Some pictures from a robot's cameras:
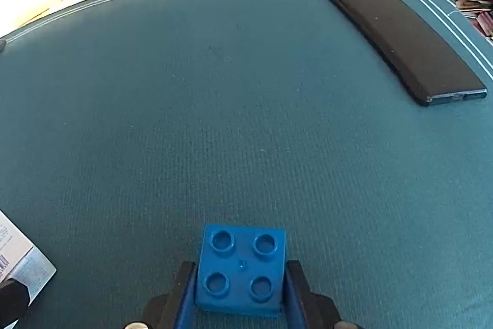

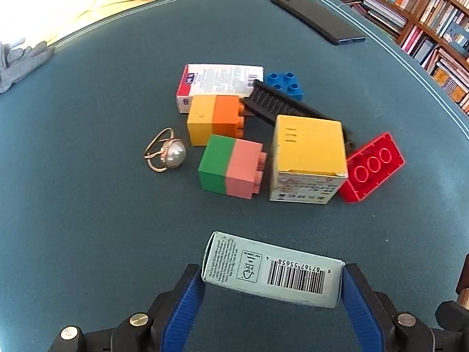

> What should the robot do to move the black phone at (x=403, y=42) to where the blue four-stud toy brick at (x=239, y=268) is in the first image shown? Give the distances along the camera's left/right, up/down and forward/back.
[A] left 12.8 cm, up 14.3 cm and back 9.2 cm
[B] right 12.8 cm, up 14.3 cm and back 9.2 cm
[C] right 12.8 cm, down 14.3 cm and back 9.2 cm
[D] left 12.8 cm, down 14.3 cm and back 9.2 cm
D
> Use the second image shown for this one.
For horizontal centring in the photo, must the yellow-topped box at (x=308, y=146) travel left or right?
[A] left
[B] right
A
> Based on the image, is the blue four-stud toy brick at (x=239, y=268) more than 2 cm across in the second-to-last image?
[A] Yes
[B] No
A
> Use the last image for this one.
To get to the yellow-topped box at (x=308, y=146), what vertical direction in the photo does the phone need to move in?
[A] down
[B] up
A
